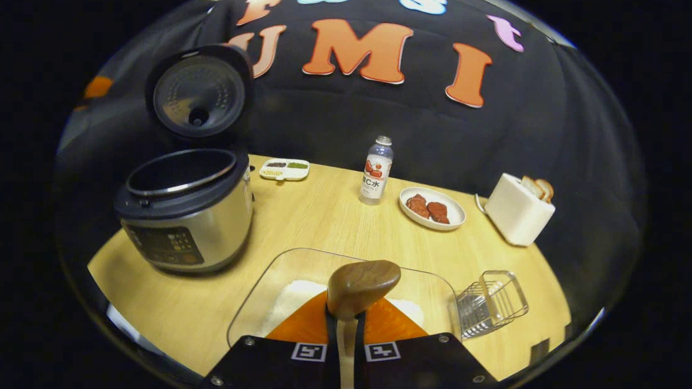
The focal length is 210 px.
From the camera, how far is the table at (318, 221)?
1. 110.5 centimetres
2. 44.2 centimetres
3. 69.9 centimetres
2. 44.2 centimetres
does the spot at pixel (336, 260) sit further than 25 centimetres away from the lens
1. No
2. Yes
2. Yes
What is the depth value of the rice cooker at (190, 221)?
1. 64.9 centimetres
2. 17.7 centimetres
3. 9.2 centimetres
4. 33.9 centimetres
2. 17.7 centimetres
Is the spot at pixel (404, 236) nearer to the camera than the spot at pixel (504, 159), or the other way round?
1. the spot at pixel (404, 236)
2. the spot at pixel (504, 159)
1. the spot at pixel (404, 236)
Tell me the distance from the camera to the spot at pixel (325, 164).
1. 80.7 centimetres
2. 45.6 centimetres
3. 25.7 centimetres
1. 80.7 centimetres
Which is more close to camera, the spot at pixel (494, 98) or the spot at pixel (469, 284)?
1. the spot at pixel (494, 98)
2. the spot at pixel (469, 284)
2. the spot at pixel (469, 284)
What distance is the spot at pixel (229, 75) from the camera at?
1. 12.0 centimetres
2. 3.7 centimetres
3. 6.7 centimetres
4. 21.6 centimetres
4. 21.6 centimetres
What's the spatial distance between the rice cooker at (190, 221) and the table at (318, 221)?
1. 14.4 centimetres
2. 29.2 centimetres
2. 29.2 centimetres
